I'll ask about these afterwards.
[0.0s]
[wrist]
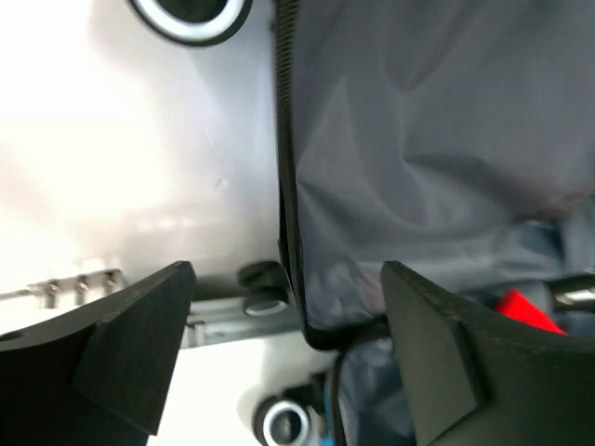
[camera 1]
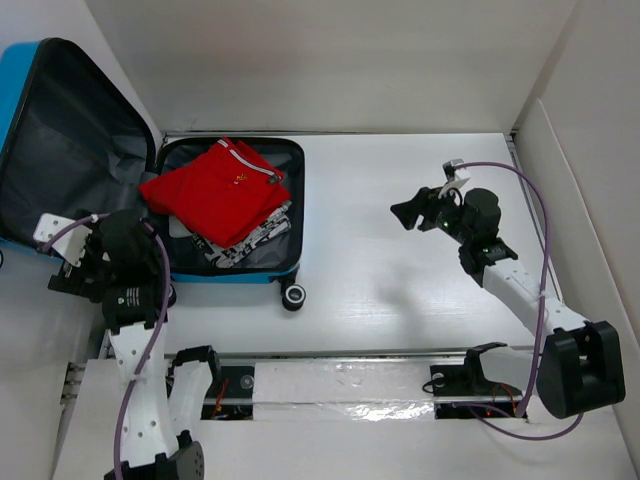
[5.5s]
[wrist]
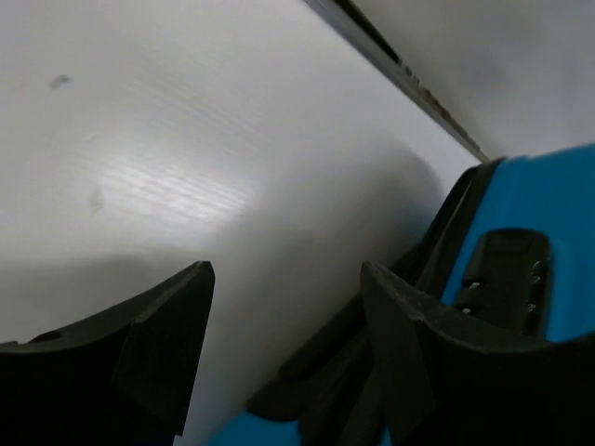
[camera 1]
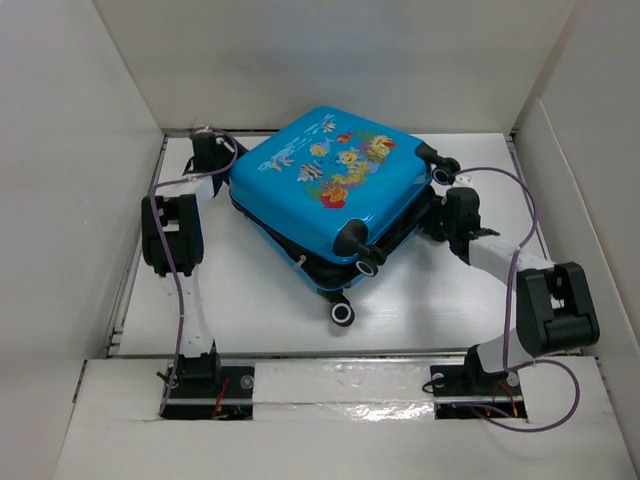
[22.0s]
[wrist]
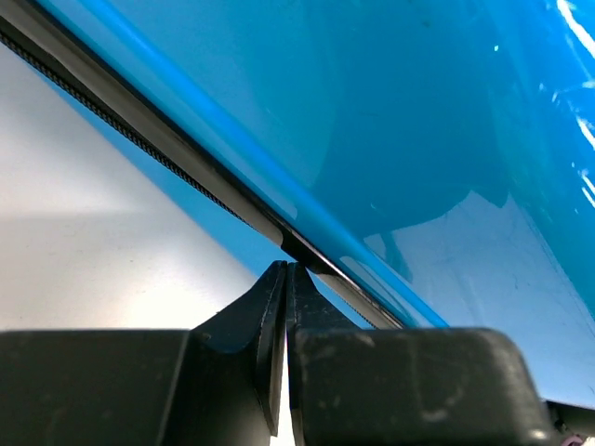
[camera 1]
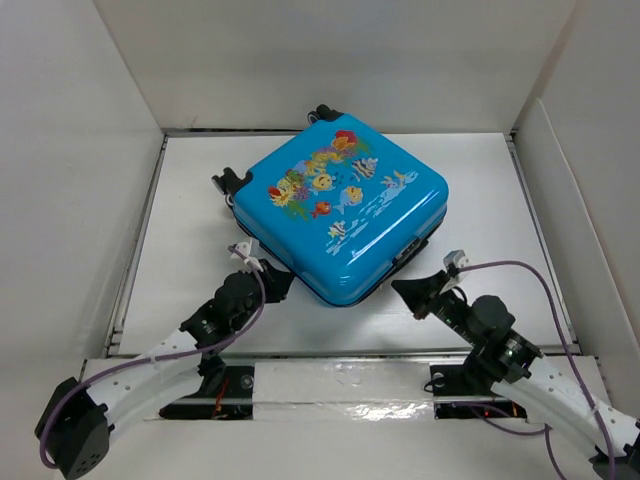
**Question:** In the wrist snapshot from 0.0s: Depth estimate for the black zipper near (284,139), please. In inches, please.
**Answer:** ~8.0 inches

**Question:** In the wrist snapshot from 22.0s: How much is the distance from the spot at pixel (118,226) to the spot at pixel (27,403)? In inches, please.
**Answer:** ~7.6 inches

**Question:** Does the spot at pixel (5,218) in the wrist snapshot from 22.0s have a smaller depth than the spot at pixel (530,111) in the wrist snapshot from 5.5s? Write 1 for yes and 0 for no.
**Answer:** 1

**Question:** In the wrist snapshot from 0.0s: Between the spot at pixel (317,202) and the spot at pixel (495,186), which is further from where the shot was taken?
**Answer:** The spot at pixel (495,186)

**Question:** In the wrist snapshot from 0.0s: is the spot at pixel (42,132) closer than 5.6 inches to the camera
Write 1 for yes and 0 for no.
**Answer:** 0

